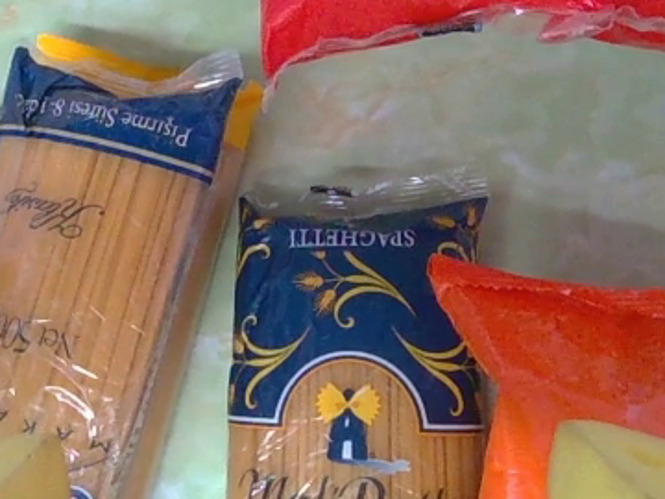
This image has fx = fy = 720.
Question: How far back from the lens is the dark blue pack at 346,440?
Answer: 21.4 centimetres.

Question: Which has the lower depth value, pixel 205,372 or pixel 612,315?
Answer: Pixel 612,315.

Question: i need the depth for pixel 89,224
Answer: 20.6 centimetres.

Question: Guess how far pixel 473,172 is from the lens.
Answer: 25.4 centimetres.

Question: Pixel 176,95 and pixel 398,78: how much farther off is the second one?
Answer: 4.8 centimetres.

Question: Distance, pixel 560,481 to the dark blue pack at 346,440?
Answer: 12.5 centimetres.

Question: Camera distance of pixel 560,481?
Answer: 9.4 centimetres.

